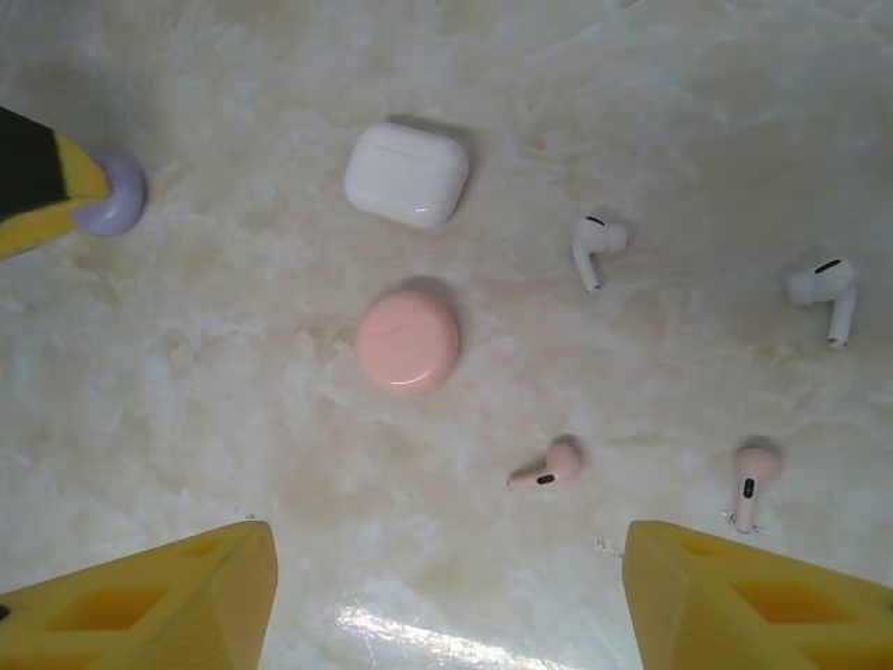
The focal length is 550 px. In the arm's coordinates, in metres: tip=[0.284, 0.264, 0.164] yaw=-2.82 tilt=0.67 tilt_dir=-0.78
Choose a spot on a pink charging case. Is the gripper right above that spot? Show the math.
Pink charging case: at (408, 335)
Spot straight below the gripper: (565, 469)
Error right in the image ≈ -0.066 m
Error up in the image ≈ 0.059 m
Image right, in the arm's axes = (cos(yaw), sin(yaw)) = (cos(-2.82), sin(-2.82)) = (-0.949, -0.316)
Image up, in the arm's axes = (-sin(yaw), cos(yaw)) = (0.316, -0.949)
Move = error right × image right + error up × image up = -0.066 × (-0.949, -0.316) + 0.059 × (0.316, -0.949) = (0.081, -0.035) m
Target = tip + move = (0.284, 0.264) + (0.081, -0.035) = (0.365, 0.229) m
Distance to move = √(0.081² + (-0.035)²) = 0.088 m
Lined up (within 0.02 m)? 0.088 ≥ 0.02, so no
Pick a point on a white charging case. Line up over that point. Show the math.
White charging case: at (408, 173)
Spot straight below the gripper: (565, 469)
Error right in the image ≈ -0.066 m
Error up in the image ≈ 0.135 m
Image right, in the arm's axes = (cos(yaw), sin(yaw)) = (cos(-2.82), sin(-2.82)) = (-0.949, -0.316)
Image up, in the arm's axes = (-sin(yaw), cos(yaw)) = (0.316, -0.949)
Move = error right × image right + error up × image up = -0.066 × (-0.949, -0.316) + 0.135 × (0.316, -0.949) = (0.105, -0.107) m
Target = tip + move = (0.284, 0.264) + (0.105, -0.107) = (0.389, 0.157) m
Distance to move = √(0.105² + (-0.107)²) = 0.150 m
Lined up to begin with (within 0.02 m)? 0.150 ≥ 0.02, so no
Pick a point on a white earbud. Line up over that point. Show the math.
White earbud: at (826, 282)
Spot straight below the gripper: (565, 469)
Error right in the image ≈ 0.100 m
Error up in the image ≈ 0.071 m
Image right, in the arm's axes = (cos(yaw), sin(yaw)) = (cos(-2.82), sin(-2.82)) = (-0.949, -0.316)
Image up, in the arm's axes = (-sin(yaw), cos(yaw)) = (0.316, -0.949)
Move = error right × image right + error up × image up = 0.100 × (-0.949, -0.316) + 0.071 × (0.316, -0.949) = (-0.072, -0.099) m
Target = tip + move = (0.284, 0.264) + (-0.072, -0.099) = (0.212, 0.165) m
Distance to move = √((-0.072)² + (-0.099)²) = 0.122 m
Lined up to begin with (within 0.02 m)? 0.122 ≥ 0.02, so no
